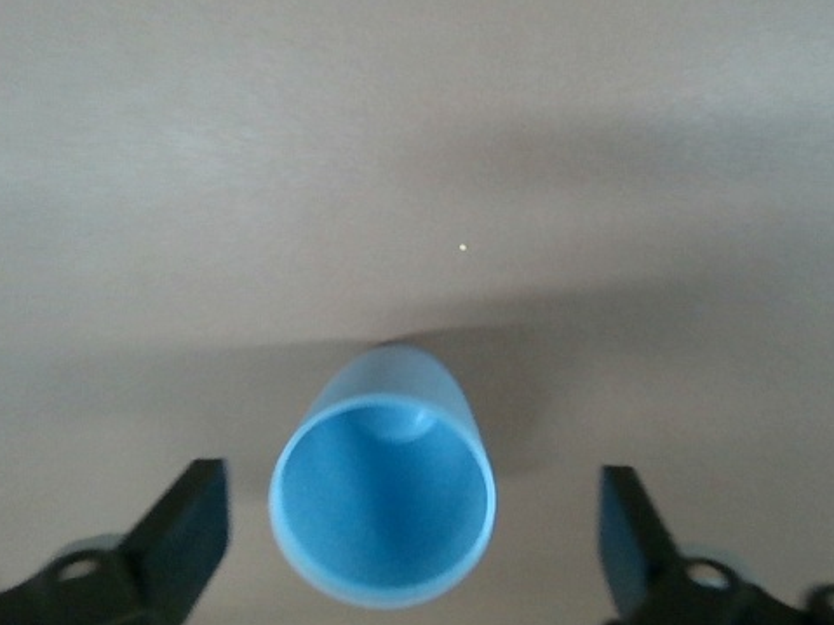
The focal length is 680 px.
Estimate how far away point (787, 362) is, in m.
0.346
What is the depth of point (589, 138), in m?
0.324
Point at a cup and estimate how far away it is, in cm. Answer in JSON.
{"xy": [383, 491], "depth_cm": 30.7}
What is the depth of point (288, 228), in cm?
32.3
